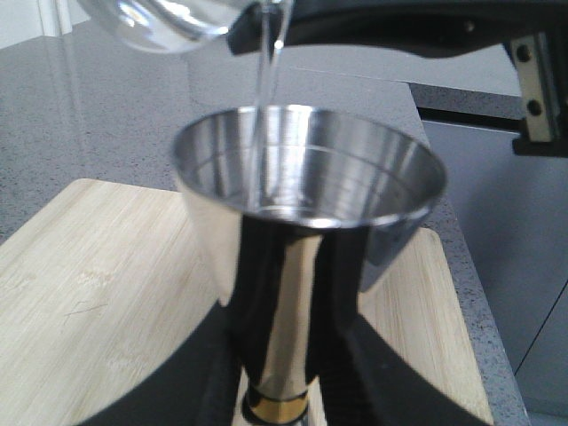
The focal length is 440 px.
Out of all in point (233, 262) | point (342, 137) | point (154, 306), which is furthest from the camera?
point (154, 306)

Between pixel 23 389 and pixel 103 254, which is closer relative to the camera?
pixel 23 389

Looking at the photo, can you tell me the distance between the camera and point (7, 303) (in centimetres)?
23.2

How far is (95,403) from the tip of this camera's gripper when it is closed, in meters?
0.124

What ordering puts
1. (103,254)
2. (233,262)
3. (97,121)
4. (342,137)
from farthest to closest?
1. (97,121)
2. (103,254)
3. (342,137)
4. (233,262)

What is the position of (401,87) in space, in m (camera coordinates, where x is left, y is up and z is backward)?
(-0.186, 0.171, -0.698)

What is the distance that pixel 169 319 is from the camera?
233 millimetres

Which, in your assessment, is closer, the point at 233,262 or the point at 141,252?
the point at 233,262

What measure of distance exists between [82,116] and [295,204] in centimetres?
45.4

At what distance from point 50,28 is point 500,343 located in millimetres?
811

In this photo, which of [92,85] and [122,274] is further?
[92,85]

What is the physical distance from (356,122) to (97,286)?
0.208 m

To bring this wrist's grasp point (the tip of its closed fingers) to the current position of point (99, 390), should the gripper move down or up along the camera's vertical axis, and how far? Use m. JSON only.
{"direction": "down", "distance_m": 0.053}

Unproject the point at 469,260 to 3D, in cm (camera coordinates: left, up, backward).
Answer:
(-13.9, -4.9, -33.1)

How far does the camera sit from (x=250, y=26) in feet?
0.290

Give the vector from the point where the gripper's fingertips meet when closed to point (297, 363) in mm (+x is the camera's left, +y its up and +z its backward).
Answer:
(-3, 0, 31)

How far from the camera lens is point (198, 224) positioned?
0.072 meters

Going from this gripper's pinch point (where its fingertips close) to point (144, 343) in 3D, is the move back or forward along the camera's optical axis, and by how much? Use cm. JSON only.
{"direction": "forward", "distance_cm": 10.2}

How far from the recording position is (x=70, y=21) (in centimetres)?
80.3

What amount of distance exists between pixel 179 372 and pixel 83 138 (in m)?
0.420

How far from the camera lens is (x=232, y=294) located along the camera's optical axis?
77mm

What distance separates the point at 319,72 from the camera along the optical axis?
731 millimetres

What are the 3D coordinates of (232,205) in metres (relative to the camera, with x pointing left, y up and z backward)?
(0.008, -0.001, -0.063)

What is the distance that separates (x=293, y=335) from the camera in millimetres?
79

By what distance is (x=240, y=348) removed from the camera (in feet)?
0.290

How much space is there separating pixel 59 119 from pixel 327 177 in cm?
45.9

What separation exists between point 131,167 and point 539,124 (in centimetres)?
35.1
